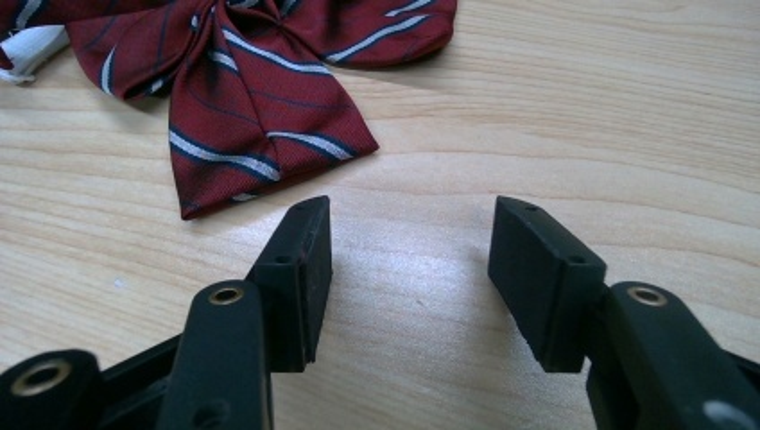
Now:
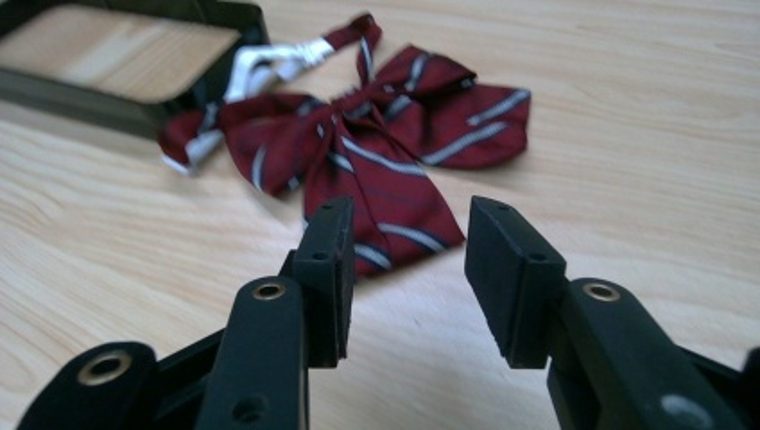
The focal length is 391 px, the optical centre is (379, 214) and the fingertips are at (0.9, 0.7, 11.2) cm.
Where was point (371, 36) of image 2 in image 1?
out of view
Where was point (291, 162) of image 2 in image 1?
[152, 58]
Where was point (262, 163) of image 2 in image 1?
[112, 61]
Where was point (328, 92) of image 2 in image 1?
out of view
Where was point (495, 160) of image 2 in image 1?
[414, 56]
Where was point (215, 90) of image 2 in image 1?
out of view
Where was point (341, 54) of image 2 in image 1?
out of view
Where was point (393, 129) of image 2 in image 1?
[291, 22]
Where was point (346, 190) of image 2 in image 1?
[230, 94]
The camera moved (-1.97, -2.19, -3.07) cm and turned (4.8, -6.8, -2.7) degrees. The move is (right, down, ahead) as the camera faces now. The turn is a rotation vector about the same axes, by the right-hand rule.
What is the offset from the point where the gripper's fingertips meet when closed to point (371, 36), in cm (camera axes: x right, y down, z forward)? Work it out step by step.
In image 1: out of view, so can't triangulate
Depth ≈ 24.6 cm
Right of the camera = (x - centre x) * depth / focal length = (371 - 379) * 24.6 / 391 = -0.5 cm
Down from the camera = (y - centre y) * depth / focal length = (36 - 214) * 24.6 / 391 = -11.2 cm
From the fingertips = (right, down, depth) - fingertips = (-0.5, -11.2, 24.6) - (0.9, 0.7, 11.2) = (-1.4, -11.9, 13.4) cm
Would the fingertips close on that exact spot? no
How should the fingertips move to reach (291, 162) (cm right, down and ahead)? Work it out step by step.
In image 1: (152, 58)
Lens distortion: small
Corrected for the turn = (152, 58) rotated by (-4.8, 6.8, 2.7) degrees = (222, 94)
Shift in x = 222 - 291 = -69 px
Pixels from centre = 222 - 379 = -157 px
Depth = (focal length * move right - pixels from centre * move ahead) / shift = (391 * (-1.97) - (-157) * (-3.07)) / (-69) = (-770.27 - 481.99) / (-69) = -1252.26 / (-69) = 18.1 cm
Right of the camera = (x - centre x) * depth / focal length = (291 - 379) * 18.1 / 391 = -4.1 cm
Down from the camera = (y - centre y) * depth / focal length = (162 - 214) * 18.1 / 391 = -2.4 cm
From the fingertips = (right, down, depth) - fingertips = (-4.1, -2.4, 18.1) - (0.9, 0.7, 11.2) = (-5.0, -3.1, 6.9) cm
Would the fingertips close on that exact spot? no
